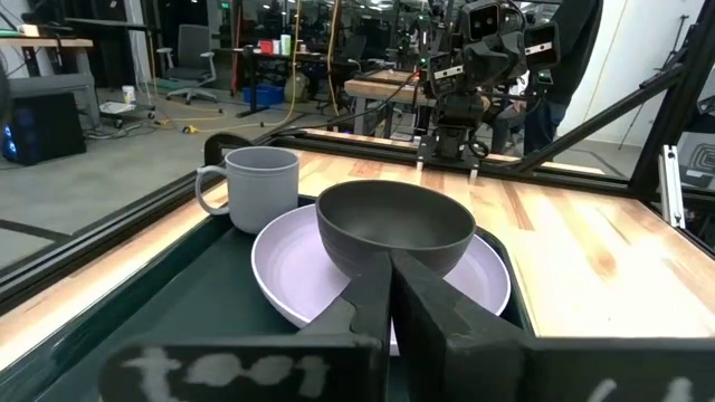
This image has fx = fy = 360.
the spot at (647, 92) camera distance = 64cm
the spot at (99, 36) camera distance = 417cm
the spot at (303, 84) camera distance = 499cm
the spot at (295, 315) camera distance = 27cm
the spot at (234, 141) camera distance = 70cm
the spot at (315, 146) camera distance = 81cm
